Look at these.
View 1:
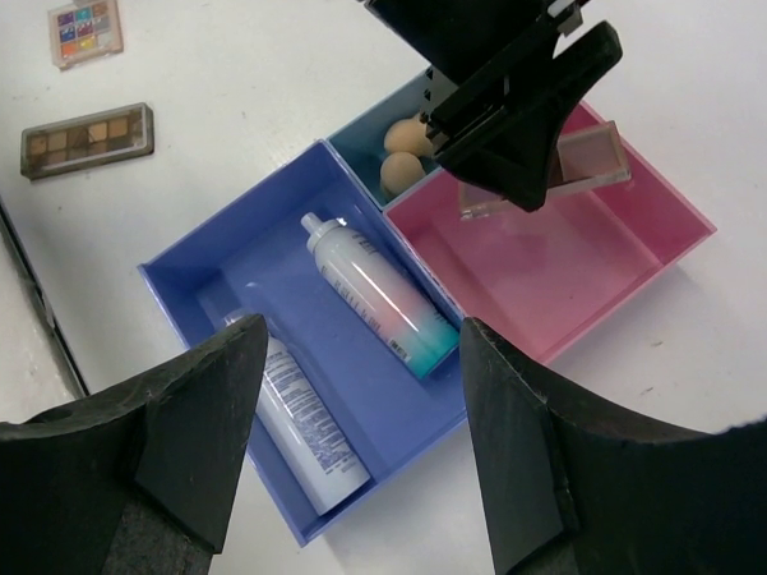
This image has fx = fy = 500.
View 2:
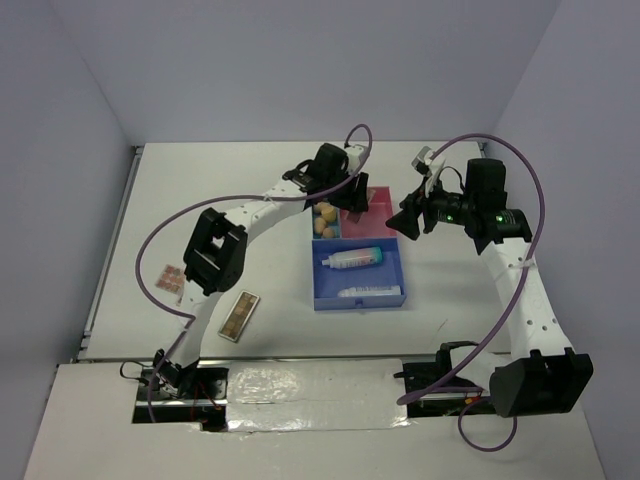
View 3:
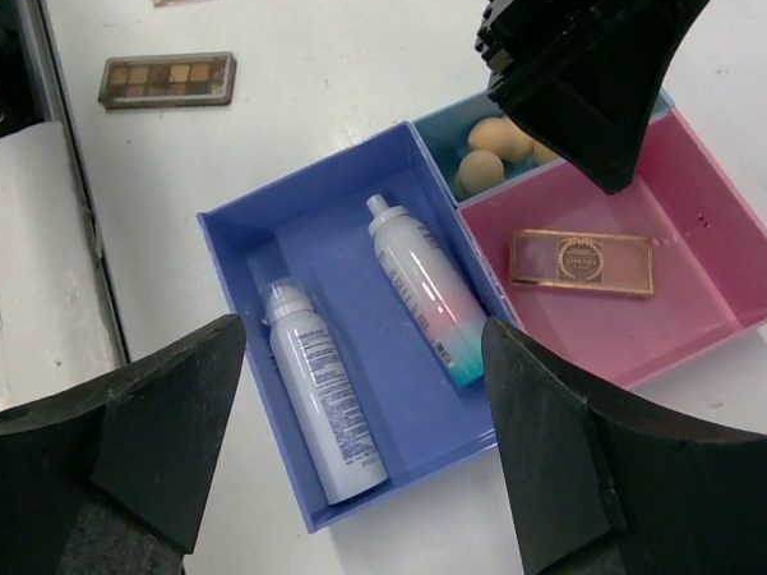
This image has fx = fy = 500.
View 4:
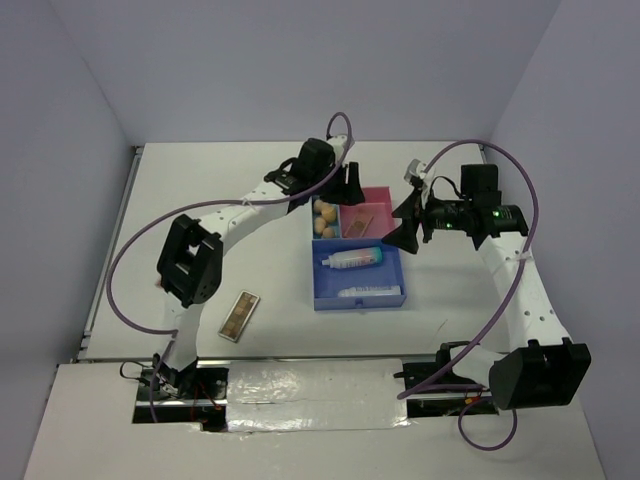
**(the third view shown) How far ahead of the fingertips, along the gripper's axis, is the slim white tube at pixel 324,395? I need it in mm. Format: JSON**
{"estimate_mm": 70}

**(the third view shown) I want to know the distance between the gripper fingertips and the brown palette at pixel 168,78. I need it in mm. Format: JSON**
{"estimate_mm": 432}

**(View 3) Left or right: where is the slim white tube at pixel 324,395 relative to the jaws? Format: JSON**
{"estimate": "left"}

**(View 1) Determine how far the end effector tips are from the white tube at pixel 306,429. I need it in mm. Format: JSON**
{"estimate_mm": 224}

